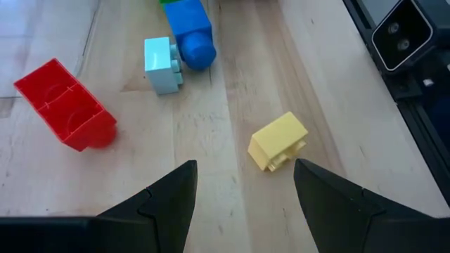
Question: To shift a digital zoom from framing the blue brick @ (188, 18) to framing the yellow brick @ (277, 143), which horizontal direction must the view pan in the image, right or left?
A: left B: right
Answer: B

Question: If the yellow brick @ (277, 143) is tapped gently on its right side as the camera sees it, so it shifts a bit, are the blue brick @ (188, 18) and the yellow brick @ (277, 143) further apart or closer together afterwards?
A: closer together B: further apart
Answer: A

